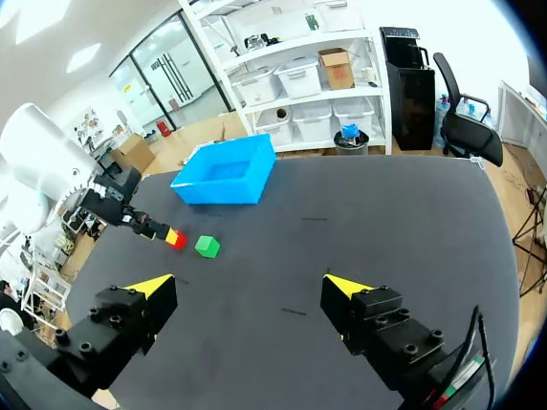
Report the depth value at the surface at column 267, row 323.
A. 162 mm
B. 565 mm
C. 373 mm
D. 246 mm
D
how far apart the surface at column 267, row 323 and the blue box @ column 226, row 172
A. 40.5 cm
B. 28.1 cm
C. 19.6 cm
A
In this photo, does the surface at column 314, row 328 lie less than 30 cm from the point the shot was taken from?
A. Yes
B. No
A
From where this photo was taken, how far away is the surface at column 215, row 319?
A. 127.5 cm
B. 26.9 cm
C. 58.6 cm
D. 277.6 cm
B
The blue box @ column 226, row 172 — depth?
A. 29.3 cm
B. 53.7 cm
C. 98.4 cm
B
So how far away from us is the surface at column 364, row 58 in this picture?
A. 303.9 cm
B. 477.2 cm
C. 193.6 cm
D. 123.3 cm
D
